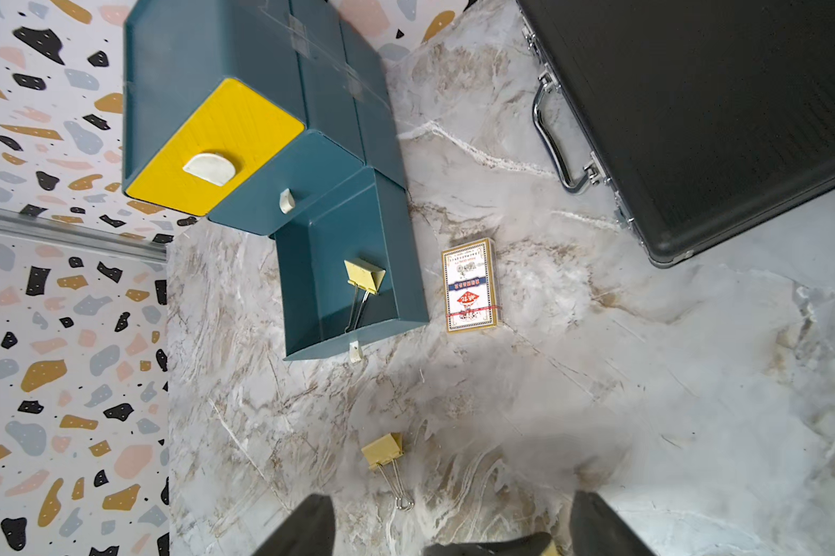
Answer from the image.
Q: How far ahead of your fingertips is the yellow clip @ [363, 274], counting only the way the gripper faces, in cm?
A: 36.1cm more.
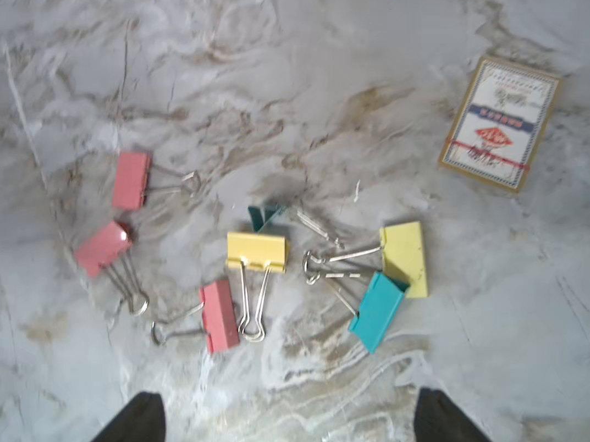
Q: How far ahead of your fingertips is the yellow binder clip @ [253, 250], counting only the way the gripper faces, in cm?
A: 19.1cm more.
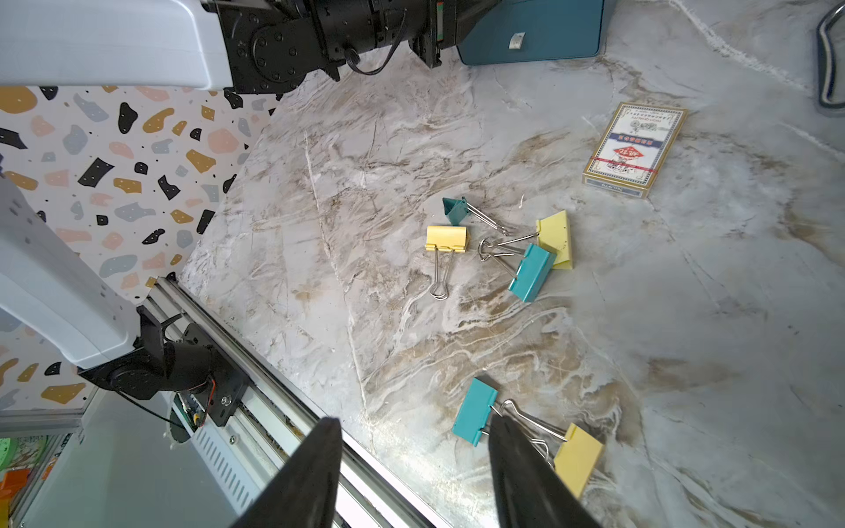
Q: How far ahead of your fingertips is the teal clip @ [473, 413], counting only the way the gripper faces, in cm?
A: 12.5cm more.
